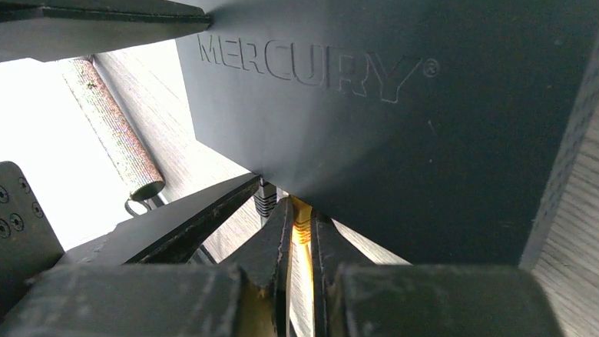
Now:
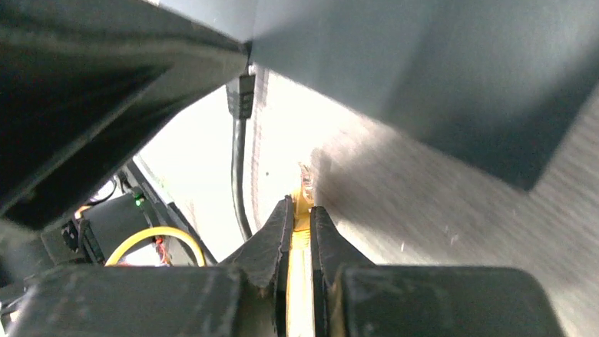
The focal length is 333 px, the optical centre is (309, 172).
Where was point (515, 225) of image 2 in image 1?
hidden
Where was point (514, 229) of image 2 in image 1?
hidden
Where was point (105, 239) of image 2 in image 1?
hidden
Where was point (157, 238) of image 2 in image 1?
hidden
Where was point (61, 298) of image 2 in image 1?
on the gripper
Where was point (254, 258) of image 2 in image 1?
on the gripper
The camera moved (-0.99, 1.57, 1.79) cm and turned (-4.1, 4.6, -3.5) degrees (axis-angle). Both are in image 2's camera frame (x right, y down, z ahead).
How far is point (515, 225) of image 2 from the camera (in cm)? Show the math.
Match in image 1: hidden, so can't triangulate
Depth ≈ 9.2 cm
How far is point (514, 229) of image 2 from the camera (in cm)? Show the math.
Match in image 1: hidden, so can't triangulate
Depth ≈ 9.3 cm
